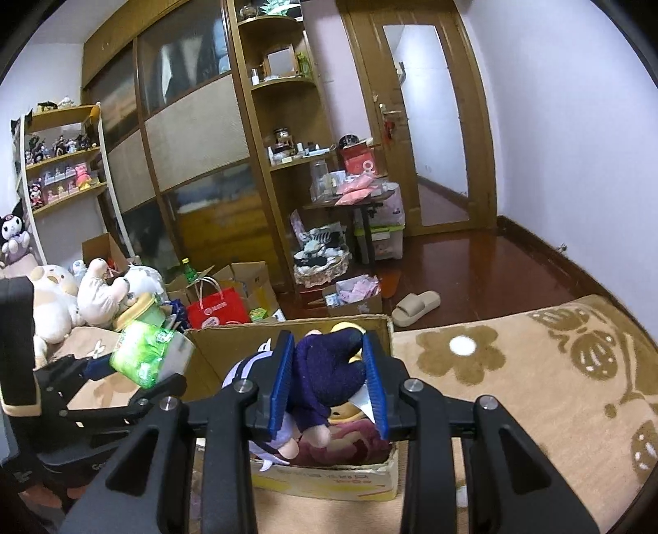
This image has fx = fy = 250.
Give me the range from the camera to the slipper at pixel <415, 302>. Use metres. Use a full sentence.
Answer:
The slipper at pixel <415, 302> appears at a camera distance of 1.00 m.
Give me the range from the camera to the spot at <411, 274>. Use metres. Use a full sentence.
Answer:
The spot at <411, 274> appears at a camera distance of 1.38 m.
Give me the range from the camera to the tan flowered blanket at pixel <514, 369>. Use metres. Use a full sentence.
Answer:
The tan flowered blanket at pixel <514, 369> appears at a camera distance of 0.22 m.
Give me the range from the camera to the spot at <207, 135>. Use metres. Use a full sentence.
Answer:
The spot at <207, 135> appears at a camera distance of 1.06 m.
